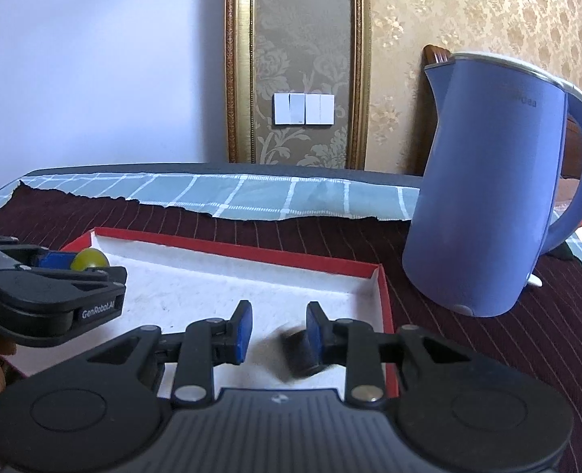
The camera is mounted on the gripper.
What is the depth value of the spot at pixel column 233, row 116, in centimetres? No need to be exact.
76
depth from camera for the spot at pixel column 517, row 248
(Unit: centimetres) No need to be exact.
21
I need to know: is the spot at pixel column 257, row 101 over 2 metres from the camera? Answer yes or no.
No.
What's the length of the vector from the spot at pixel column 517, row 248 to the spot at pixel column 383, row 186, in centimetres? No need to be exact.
30
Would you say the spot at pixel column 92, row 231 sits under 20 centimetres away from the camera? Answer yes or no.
No.
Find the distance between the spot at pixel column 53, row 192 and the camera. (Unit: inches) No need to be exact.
19
